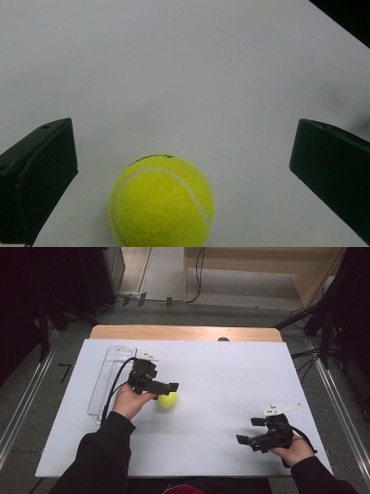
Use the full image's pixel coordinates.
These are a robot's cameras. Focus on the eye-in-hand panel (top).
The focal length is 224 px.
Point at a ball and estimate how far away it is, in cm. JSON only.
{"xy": [162, 203], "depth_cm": 11.6}
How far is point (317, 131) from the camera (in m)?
0.080
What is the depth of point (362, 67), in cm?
34.3
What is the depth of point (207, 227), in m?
0.128
